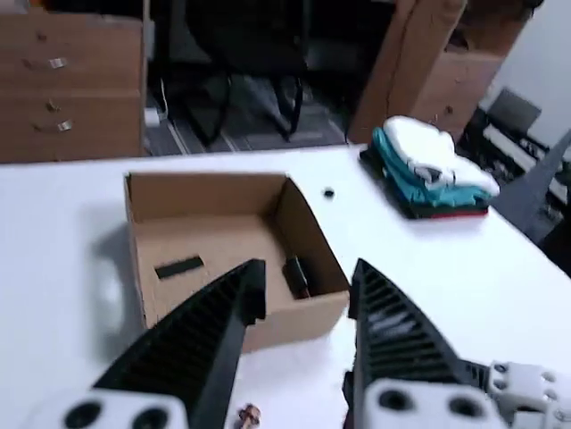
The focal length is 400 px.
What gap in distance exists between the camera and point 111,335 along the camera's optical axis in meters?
0.371

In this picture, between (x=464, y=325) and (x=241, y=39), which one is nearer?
(x=464, y=325)

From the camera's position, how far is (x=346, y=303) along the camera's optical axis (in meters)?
0.393

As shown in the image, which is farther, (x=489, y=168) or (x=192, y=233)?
(x=489, y=168)

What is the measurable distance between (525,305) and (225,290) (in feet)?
1.852

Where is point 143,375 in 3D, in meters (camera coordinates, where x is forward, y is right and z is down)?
(0.085, -0.030, 0.034)

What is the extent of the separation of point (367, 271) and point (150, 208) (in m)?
0.395

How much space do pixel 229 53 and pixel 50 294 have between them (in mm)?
1871

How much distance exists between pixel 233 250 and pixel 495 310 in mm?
351

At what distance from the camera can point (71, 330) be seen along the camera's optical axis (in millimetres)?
366

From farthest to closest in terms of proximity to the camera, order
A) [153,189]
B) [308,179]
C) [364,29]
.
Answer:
1. [364,29]
2. [308,179]
3. [153,189]

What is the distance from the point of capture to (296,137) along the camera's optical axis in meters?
2.810

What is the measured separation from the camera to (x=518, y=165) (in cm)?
278.7

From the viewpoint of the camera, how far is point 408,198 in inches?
25.18

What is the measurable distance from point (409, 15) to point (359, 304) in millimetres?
2648

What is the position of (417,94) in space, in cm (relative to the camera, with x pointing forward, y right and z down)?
(238.8, 77.6, -70.5)

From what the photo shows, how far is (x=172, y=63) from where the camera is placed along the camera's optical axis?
104.45 inches

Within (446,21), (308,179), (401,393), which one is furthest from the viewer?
(446,21)

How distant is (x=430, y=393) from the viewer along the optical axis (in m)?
0.076

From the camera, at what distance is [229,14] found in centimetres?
233.0

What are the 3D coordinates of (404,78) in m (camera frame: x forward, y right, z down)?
(2.468, 0.720, -0.826)
